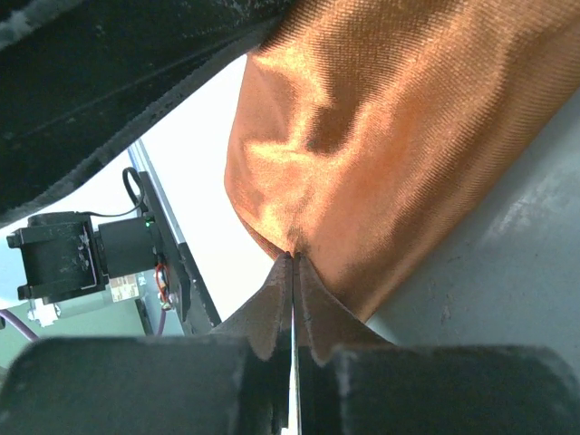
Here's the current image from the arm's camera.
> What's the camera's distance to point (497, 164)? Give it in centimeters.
Its depth is about 7.6 centimeters.
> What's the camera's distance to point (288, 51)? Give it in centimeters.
Its depth is about 9.4 centimeters.
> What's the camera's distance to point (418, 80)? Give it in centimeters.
Its depth is about 8.1 centimeters.
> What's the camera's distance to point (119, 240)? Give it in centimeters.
Its depth is about 42.5 centimeters.
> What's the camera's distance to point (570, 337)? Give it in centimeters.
Its depth is about 7.2 centimeters.
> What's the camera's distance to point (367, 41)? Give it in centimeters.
Its depth is about 8.3 centimeters.
